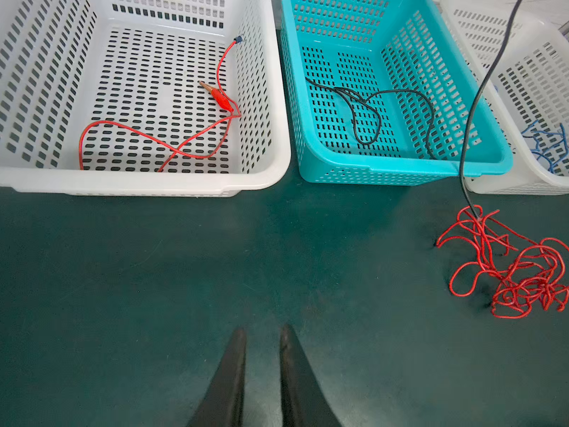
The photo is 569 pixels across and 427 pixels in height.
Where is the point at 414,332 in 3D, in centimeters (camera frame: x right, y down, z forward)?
(15.3, 13.3, 30.9)

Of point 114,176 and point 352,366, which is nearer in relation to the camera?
point 114,176

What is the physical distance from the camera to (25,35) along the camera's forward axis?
0.20m

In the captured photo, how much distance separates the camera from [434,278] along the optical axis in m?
0.34

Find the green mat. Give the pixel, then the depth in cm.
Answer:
[184,259], 25.8 cm

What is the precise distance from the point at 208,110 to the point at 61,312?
0.28m

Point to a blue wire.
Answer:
[549, 144]

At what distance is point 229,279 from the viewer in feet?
0.87

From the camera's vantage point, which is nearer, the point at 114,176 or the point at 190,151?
the point at 114,176

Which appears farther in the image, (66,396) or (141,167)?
(141,167)

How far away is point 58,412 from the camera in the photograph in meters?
0.19

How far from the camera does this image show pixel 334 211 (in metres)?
0.34

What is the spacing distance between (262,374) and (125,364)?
0.427 ft

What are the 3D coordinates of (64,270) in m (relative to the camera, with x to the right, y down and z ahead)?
(-0.219, 0.053, 0.220)

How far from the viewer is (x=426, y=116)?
1.289 ft

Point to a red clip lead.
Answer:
(161, 144)

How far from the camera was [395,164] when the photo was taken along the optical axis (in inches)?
9.78

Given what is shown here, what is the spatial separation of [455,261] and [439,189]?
108 millimetres

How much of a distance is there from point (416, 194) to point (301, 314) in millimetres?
254

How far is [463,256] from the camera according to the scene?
0.37 m
